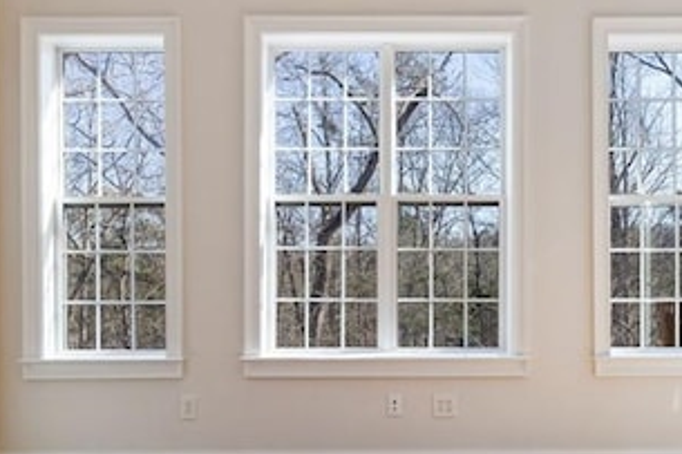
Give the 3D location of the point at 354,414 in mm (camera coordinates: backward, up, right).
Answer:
(-4205, -1060, 80)

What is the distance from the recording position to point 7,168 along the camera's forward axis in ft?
14.5

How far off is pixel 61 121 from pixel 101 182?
0.42 meters

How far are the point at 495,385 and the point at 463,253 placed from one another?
30.6 inches

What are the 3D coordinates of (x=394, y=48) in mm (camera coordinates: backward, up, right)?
(-4455, 1021, 320)

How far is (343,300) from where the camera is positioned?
14.4ft

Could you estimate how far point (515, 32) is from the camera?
4.28 metres

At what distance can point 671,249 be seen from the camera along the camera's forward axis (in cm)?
426

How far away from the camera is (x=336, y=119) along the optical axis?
4503 millimetres

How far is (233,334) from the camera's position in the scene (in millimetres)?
4277

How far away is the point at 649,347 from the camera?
13.8 ft

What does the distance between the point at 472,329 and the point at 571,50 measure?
5.47 ft

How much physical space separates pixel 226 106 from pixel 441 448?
7.43 feet

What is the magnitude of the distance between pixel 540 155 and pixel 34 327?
2.99m

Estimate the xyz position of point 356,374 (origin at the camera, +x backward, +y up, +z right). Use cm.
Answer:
(-421, -83, 9)

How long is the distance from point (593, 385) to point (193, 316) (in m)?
2.28

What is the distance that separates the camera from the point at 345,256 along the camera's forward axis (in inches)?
174

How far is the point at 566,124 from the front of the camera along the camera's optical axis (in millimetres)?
4239
